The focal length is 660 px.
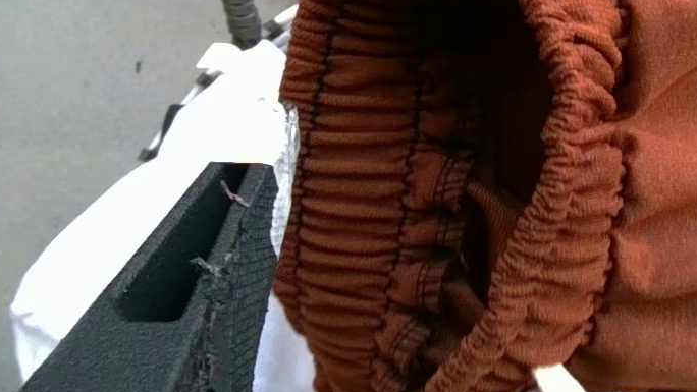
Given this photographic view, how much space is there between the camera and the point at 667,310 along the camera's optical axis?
0.143 meters

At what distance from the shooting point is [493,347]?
0.416 feet

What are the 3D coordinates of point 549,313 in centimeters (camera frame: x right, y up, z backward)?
(4.1, -2.4, -13.1)

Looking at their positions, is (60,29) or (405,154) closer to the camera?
(405,154)

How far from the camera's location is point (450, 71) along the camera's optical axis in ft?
0.427

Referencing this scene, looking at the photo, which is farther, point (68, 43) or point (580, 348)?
point (68, 43)

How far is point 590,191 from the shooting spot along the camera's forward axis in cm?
10.3

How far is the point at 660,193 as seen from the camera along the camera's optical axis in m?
0.135

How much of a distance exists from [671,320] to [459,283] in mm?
49

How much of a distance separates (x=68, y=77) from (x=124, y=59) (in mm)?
57

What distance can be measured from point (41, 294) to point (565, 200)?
0.825ft

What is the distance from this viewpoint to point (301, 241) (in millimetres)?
152

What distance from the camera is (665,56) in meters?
0.131

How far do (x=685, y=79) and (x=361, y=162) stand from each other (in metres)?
0.071

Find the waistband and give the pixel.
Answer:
(559, 113)

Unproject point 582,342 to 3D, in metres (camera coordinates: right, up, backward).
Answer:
(0.051, -0.032, -0.141)

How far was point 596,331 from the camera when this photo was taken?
5.60 inches

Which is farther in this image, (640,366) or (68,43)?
(68,43)
